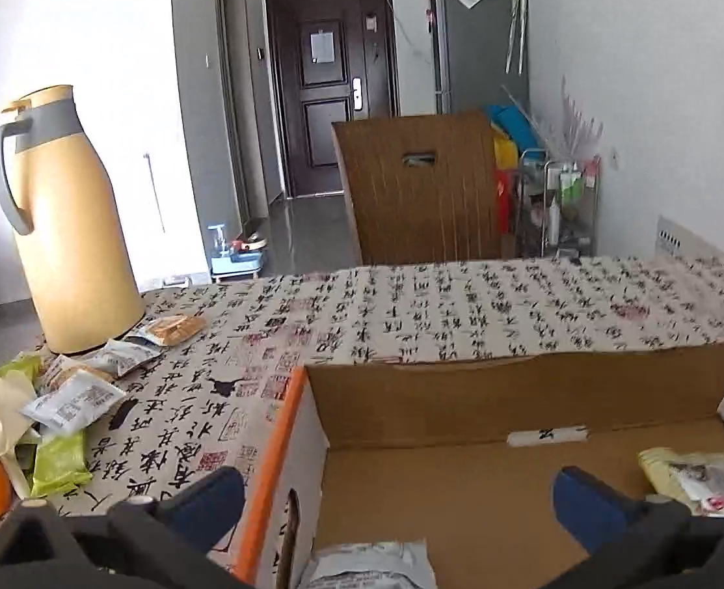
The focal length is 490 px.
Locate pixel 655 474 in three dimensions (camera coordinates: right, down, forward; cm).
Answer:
(17.1, 10.2, 23.3)

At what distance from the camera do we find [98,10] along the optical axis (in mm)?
2111

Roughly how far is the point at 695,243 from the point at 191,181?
7.922 ft

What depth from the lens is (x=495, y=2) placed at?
2500 millimetres

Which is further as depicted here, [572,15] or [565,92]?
[565,92]

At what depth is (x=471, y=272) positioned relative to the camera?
1.957 feet

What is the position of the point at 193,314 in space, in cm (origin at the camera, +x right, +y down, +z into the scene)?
(-20.5, 2.1, 56.9)

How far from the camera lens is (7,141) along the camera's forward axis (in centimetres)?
41.6

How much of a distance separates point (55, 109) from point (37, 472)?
38.9cm

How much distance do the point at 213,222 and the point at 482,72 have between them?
1871 millimetres

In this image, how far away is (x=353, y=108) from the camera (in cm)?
442.6

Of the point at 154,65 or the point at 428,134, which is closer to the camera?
the point at 428,134

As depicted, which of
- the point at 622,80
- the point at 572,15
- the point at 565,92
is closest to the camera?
the point at 622,80

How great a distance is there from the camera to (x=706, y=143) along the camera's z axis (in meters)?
1.085

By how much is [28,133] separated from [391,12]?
441.9 cm

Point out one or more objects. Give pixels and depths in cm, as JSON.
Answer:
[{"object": "flask", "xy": [73, 224], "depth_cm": 47.2}, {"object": "box", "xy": [509, 387], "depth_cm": 29.4}]

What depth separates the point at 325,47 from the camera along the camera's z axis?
420.6 centimetres

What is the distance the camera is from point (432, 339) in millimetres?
456
